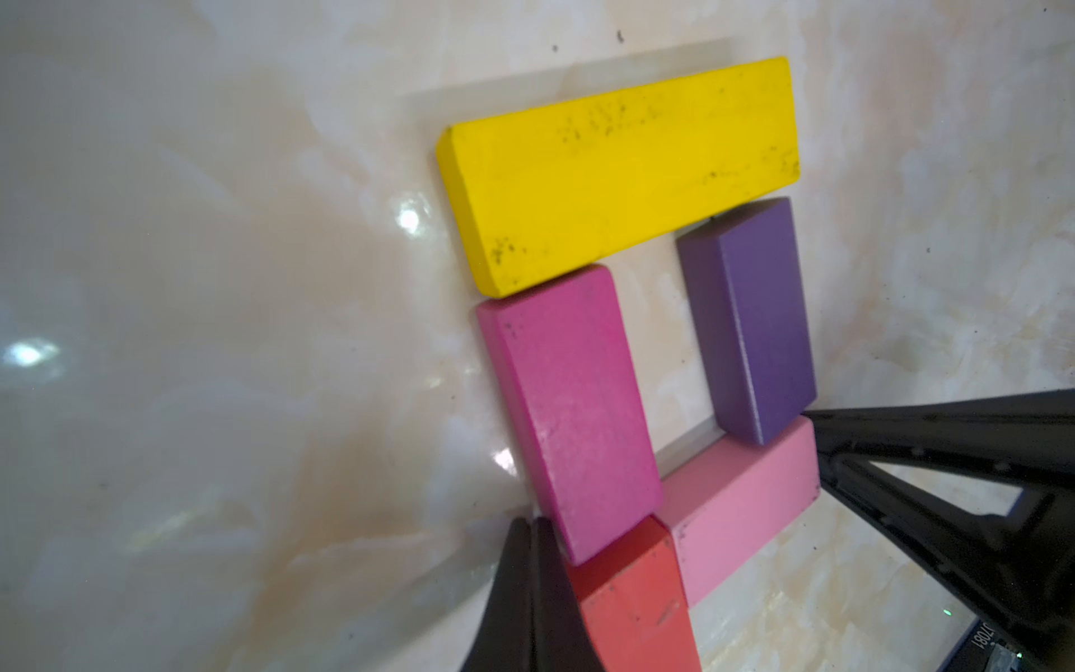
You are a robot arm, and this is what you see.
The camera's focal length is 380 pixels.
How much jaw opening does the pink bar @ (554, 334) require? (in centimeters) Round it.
roughly 3 cm
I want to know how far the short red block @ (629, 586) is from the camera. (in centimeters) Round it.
I'd estimate 9 cm.
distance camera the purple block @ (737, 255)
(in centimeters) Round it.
The camera is 9 cm from the purple block @ (737, 255).
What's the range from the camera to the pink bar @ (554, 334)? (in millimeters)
76 mm or so.
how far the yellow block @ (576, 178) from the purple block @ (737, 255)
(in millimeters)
Just about 49 mm.
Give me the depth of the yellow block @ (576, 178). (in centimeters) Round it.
7 cm, roughly.
